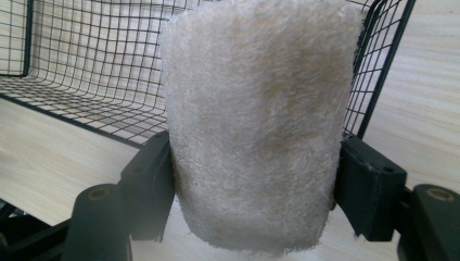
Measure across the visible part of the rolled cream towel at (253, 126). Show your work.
Actual span: about 5.2 cm
Edge pixels: (168, 126), (341, 126)
Apparent span = 341 - 168 = 173 px
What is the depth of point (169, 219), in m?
0.269
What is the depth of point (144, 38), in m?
0.248
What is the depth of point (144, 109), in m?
0.258
